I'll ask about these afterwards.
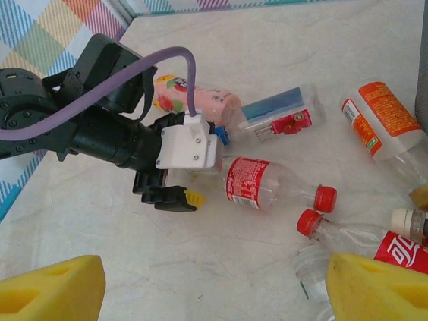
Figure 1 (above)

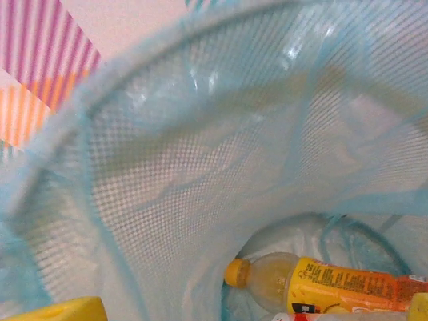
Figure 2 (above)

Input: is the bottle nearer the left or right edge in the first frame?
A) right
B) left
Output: A
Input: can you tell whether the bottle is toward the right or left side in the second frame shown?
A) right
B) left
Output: A
